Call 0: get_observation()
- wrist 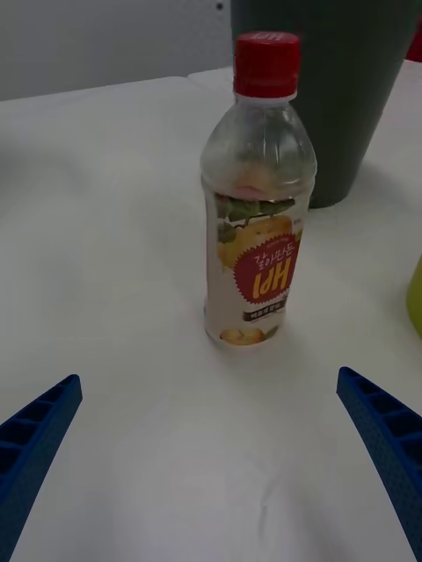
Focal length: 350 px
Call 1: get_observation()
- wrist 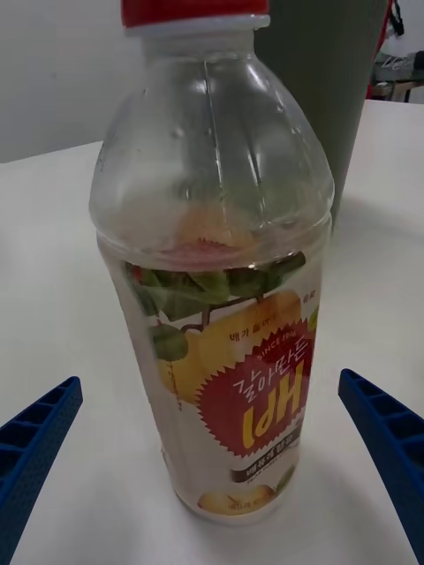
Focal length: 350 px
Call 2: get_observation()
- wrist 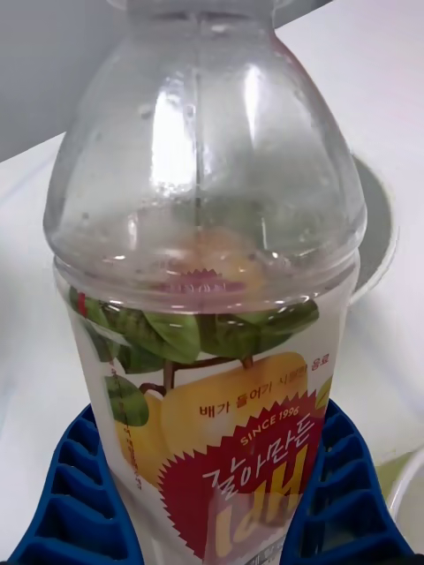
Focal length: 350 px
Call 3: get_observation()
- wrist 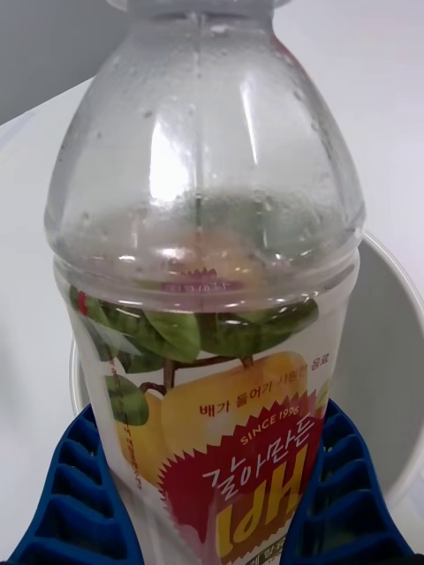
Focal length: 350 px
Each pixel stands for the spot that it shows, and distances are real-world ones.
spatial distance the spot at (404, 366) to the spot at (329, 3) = 711 mm.
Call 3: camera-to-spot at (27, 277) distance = 494 mm.
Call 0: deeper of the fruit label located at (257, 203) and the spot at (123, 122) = The spot at (123, 122).
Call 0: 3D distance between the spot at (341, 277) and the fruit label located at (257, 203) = 196 mm.
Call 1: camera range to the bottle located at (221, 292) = 80 mm.
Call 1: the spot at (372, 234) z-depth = 368 mm.
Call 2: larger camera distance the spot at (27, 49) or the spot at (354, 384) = The spot at (27, 49).
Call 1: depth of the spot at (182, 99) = 71 mm.
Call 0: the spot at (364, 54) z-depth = 301 mm.
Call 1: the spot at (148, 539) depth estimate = 152 mm.
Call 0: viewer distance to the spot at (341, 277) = 343 mm.
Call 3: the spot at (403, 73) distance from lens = 546 mm.
